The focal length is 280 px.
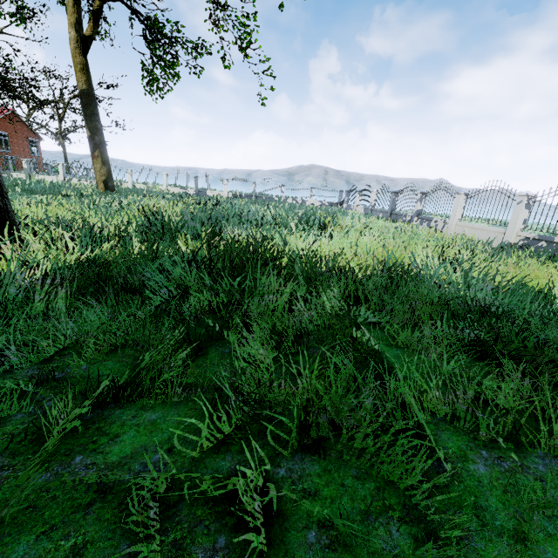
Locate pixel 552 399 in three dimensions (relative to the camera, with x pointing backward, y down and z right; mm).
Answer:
(-2475, 1071, 2424)

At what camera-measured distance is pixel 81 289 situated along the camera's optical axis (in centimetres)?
357

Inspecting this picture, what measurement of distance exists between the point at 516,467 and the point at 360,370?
120 cm

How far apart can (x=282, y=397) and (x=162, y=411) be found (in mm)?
869

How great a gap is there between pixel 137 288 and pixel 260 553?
3648mm

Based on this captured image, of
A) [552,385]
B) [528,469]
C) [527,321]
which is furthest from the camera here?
[527,321]

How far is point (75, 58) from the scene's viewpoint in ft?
58.4

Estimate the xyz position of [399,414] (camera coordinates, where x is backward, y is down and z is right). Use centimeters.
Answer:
(-208, 101, 90)

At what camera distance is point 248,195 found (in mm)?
29781

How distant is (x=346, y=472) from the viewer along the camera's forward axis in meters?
1.66

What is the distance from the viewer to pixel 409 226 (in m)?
14.6

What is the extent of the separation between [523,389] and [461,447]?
1.15 m

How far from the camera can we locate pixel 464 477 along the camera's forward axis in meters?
1.70

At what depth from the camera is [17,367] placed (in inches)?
86.8

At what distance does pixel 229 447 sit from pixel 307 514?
0.58m

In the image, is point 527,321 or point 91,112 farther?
point 91,112

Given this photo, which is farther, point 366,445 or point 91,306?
point 91,306

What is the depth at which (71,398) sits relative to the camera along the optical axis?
6.21 ft

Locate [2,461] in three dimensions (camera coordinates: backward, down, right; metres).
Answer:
(-1.54, 1.01, -1.53)

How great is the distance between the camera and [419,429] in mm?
2027

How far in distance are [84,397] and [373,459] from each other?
2.03 meters

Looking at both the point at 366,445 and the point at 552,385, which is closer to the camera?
the point at 366,445

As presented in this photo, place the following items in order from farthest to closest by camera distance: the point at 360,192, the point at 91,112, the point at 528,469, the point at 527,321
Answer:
1. the point at 360,192
2. the point at 91,112
3. the point at 527,321
4. the point at 528,469
